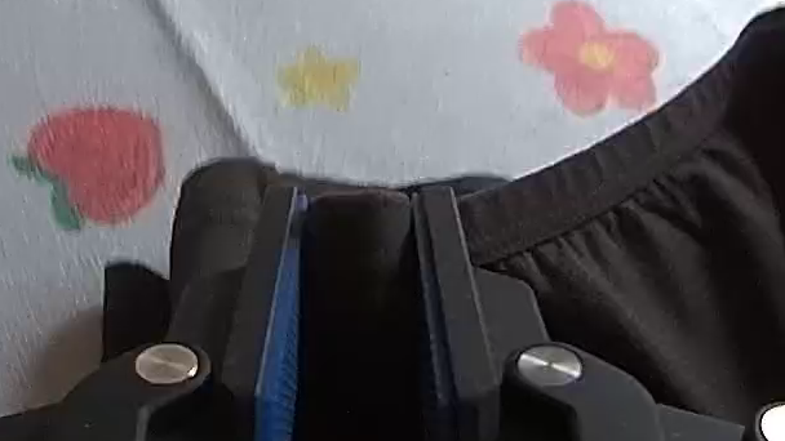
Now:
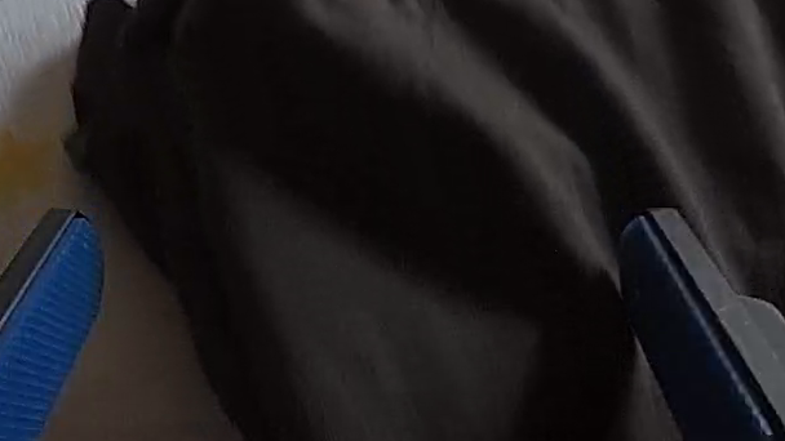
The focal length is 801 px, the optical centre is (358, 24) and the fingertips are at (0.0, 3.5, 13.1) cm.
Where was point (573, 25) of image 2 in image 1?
[628, 302]
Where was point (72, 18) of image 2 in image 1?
[85, 274]
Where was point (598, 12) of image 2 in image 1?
[650, 275]
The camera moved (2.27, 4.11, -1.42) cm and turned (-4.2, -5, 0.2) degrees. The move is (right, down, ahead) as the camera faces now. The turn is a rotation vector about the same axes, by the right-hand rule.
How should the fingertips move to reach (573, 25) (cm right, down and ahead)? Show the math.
In image 1: (628, 302)
Lens distortion: too large to triangulate
Depth ≈ 14.6 cm
Right of the camera = (x − centre x) × depth / focal length = (573 − 358) × 14.6 / 801 = 3.9 cm
Down from the camera = (y − centre y) × depth / focal length = (25 − 24) × 14.6 / 801 = 0.0 cm
From the fingertips = (right, down, depth) − fingertips = (3.9, 0.0, 14.6) − (0.0, 3.5, 13.1) = (3.9, -3.5, 1.5) cm
Between the fingers? no
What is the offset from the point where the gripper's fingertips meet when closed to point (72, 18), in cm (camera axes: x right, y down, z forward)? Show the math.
In image 1: (85, 274)
Lens distortion: too large to triangulate
Depth ≈ 17.4 cm
Right of the camera ≈ -6.5 cm
Down from the camera ≈ -0.1 cm
From the fingertips = (right, down, depth) − fingertips = (-6.5, -0.1, 17.4) − (0.0, 3.5, 13.1) = (-6.5, -3.6, 4.3) cm
Between the fingers? no
